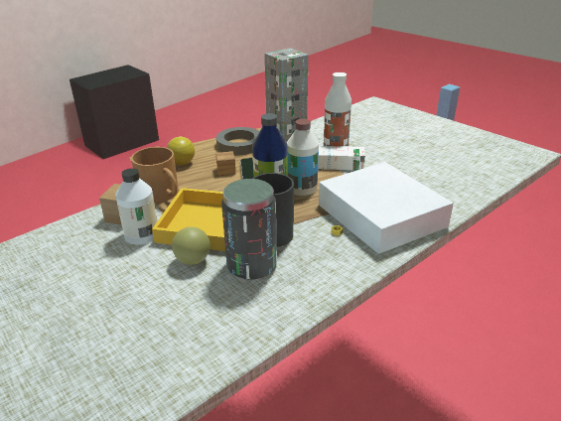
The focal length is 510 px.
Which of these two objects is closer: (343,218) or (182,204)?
(343,218)

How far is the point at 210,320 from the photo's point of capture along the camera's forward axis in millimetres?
773

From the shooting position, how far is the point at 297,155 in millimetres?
1029

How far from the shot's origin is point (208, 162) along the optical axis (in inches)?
47.69

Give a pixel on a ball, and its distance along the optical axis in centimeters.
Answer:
(182,150), 115.8 centimeters

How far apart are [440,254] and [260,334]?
1.83 metres

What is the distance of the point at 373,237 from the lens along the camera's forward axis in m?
0.90

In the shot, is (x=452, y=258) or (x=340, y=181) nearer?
(x=340, y=181)

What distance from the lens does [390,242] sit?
2.978 feet

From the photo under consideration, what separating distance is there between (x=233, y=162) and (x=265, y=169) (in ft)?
0.63

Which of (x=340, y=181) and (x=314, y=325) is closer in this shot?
(x=314, y=325)

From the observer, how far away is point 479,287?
7.289 feet

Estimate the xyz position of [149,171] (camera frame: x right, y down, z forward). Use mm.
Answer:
(-264, -79, 1018)

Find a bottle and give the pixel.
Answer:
[136, 208]

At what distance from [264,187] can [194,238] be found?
0.493 ft

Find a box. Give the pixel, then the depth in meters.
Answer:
(384, 206), 0.938 meters

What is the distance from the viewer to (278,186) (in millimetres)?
941

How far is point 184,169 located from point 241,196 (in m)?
0.43

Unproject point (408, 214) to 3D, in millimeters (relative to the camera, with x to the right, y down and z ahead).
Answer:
(224, 8, 912)

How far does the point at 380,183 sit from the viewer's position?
1.01 m
